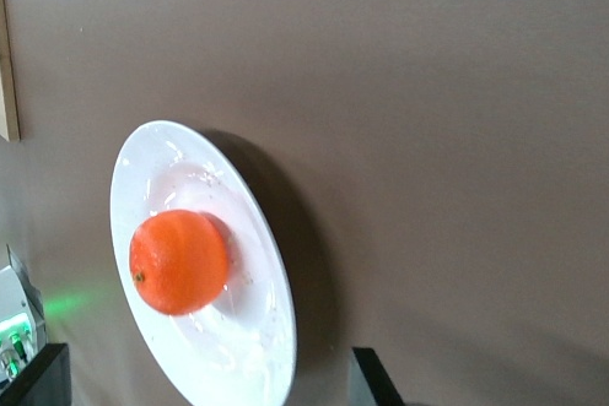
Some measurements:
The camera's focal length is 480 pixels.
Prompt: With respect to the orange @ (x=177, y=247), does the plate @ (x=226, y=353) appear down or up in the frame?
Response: Down

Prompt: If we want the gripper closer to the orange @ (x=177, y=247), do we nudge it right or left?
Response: Left

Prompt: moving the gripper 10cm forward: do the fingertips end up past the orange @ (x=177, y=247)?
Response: No

